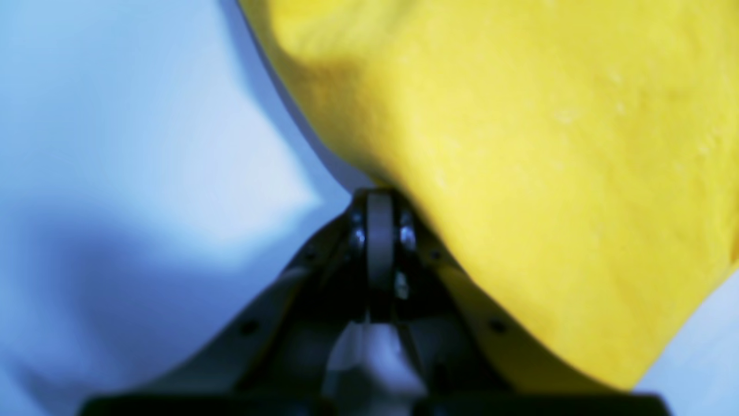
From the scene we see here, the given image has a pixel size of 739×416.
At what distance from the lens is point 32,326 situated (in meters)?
0.134

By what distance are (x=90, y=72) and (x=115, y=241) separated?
2.64 inches

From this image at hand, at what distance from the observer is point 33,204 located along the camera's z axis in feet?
0.425

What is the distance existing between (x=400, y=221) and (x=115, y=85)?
123 mm

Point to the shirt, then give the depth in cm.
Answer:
(548,174), 11.7 cm

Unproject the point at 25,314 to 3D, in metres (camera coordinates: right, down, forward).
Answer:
(-0.154, 0.045, 0.134)

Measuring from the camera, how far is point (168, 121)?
0.120 metres

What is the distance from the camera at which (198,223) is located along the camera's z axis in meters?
0.123

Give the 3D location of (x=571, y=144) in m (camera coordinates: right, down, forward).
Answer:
(0.074, -0.025, 0.119)

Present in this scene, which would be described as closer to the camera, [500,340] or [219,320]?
[500,340]

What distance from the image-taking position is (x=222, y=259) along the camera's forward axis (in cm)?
12.3

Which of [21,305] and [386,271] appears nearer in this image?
[386,271]

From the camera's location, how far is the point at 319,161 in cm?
11.8

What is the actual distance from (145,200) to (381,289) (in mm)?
101

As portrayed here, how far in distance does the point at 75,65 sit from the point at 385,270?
0.144 metres

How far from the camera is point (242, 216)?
4.76 inches

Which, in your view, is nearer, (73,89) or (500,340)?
(500,340)

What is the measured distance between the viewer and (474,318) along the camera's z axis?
0.214 feet
